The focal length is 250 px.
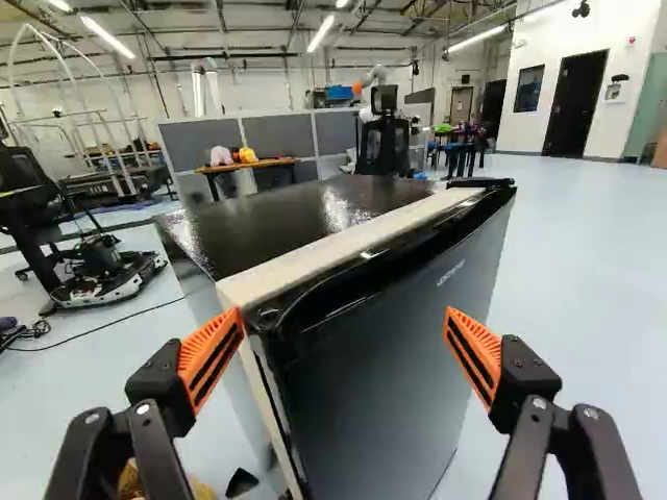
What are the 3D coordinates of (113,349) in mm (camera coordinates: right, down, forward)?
(-1161, 447, 1226)

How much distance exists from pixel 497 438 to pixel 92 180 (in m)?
5.84

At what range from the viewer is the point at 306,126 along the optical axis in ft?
9.71

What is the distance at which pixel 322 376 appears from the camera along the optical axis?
183 mm

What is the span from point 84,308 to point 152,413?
218.5 centimetres

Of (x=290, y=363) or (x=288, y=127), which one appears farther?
(x=288, y=127)

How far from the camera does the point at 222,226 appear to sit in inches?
12.04

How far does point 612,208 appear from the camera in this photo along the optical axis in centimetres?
249.7

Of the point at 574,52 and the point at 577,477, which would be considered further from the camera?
the point at 574,52

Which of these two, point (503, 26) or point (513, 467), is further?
point (503, 26)

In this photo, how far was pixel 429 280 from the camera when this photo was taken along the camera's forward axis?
0.26m

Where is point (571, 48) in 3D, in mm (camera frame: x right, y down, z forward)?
(4585, -4286, 4783)

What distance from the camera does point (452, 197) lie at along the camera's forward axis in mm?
362

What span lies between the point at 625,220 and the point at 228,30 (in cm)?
788.2

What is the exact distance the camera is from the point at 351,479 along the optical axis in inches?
10.71

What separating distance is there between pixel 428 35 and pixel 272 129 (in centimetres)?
701.4

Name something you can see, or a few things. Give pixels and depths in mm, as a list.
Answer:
- pale strip (334, 244): 231 mm
- closed fridge door (390, 353): 245 mm

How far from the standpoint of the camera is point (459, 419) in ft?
1.99
